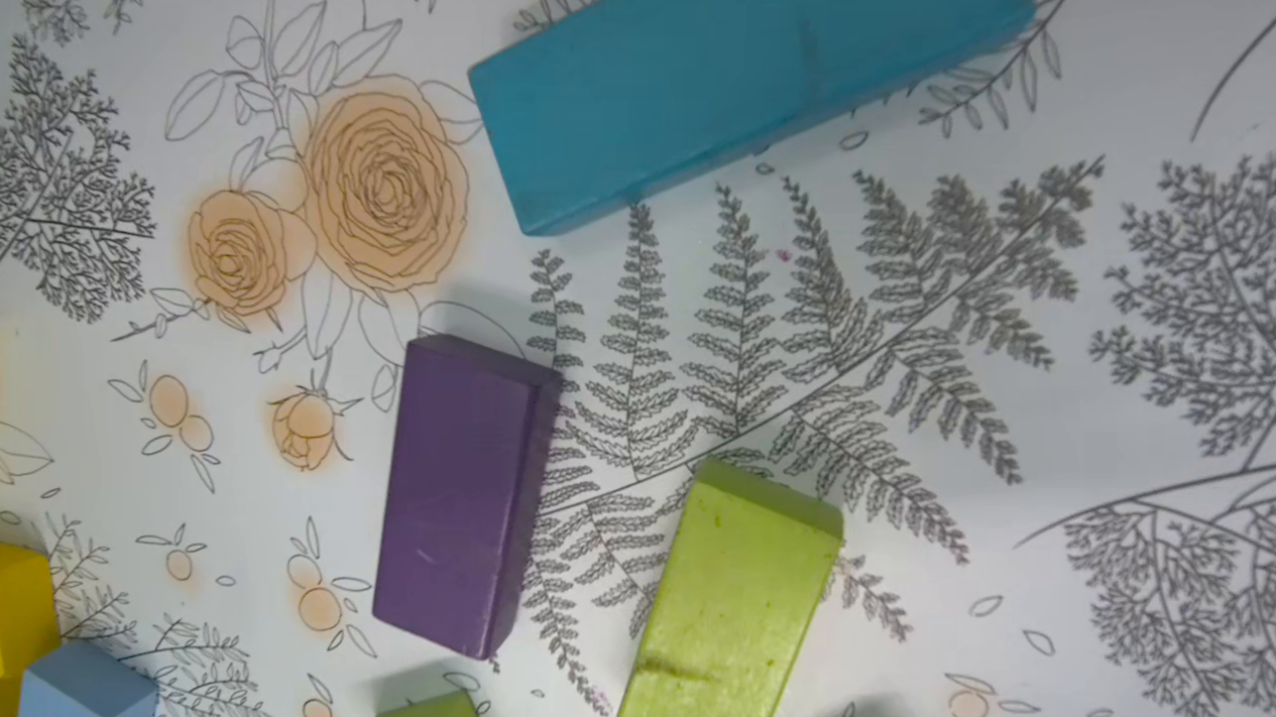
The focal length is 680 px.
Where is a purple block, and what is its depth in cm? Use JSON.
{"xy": [479, 399], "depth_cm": 13.5}
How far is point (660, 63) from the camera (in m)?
0.11
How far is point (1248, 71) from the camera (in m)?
0.11
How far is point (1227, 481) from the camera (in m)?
0.12
